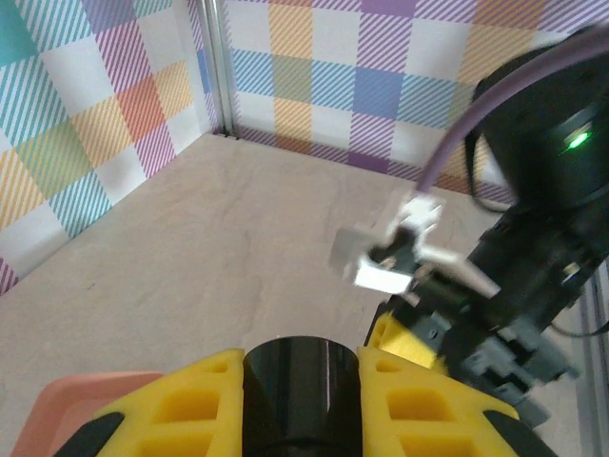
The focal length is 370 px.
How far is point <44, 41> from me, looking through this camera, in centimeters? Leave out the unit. 47.8
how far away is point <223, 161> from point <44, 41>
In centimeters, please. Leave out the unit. 34.0
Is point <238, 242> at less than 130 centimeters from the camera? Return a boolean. True
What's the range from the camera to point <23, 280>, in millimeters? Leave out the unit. 527
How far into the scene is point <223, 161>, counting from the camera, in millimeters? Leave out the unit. 747
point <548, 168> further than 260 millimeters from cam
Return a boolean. False
